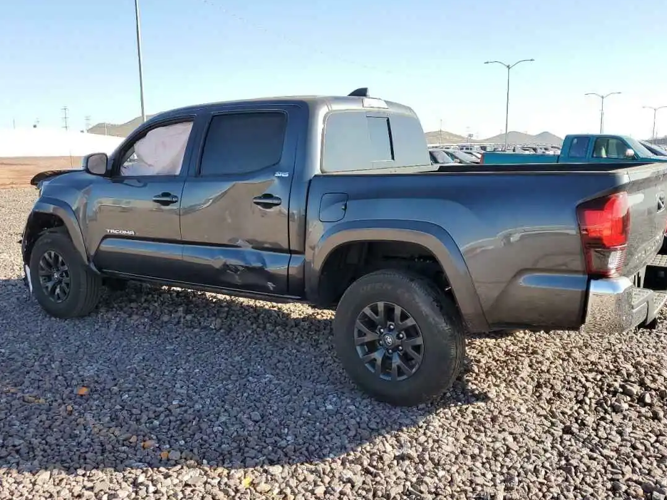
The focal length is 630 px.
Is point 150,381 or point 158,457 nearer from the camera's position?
point 158,457

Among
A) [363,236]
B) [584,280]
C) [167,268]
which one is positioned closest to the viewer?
[584,280]

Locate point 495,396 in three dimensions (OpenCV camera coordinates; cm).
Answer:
(109, 99, 425)

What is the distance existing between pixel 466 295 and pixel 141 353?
9.10 ft

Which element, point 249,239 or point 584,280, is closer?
point 584,280

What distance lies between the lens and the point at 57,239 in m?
6.03

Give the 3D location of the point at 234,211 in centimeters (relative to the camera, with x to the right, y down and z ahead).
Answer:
(-74, -28, 473)

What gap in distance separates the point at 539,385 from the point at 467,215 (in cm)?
153

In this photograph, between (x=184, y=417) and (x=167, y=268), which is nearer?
(x=184, y=417)

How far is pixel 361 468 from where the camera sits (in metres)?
3.37

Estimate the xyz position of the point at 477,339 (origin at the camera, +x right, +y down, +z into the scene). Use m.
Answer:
(1.23, 0.76, 5.37)

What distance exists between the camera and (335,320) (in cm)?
428

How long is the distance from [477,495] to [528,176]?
5.59 ft

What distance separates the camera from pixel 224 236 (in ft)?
15.9

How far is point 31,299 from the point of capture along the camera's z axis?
6803mm

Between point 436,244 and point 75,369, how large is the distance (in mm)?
2887

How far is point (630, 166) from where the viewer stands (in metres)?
4.61

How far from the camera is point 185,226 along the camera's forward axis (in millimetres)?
5083

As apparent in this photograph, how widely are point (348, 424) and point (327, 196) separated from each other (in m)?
1.49

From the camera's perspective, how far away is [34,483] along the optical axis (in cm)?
323

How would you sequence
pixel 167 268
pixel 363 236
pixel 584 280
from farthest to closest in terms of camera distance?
pixel 167 268, pixel 363 236, pixel 584 280

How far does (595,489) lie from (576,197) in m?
1.49

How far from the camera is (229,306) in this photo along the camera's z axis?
6.43 metres
